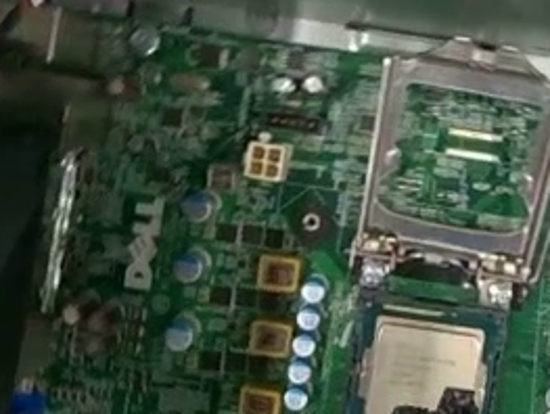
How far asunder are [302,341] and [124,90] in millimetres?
87

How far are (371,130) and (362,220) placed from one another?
0.026 meters

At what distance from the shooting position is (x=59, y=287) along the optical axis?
0.250 meters

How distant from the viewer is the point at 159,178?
0.798ft

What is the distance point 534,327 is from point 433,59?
0.265ft

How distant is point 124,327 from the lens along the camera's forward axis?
0.248 metres

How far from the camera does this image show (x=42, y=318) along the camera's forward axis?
0.248 m

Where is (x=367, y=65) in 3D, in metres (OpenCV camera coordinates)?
(0.026, -0.040, 0.234)

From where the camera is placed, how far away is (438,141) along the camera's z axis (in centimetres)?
23.2

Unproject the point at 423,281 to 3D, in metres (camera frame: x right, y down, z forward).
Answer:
(0.042, 0.021, 0.233)

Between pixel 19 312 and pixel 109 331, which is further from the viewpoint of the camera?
pixel 109 331

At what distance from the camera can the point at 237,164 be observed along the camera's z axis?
0.789ft

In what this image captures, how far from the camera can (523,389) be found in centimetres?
23.2

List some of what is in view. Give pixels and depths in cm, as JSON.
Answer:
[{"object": "cpu", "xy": [423, 366], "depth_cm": 23.1}, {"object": "green motherboard", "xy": [195, 233], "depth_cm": 24.4}]

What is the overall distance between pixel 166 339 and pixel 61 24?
0.092 meters

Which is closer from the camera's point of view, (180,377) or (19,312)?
(19,312)

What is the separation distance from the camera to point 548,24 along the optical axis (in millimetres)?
187
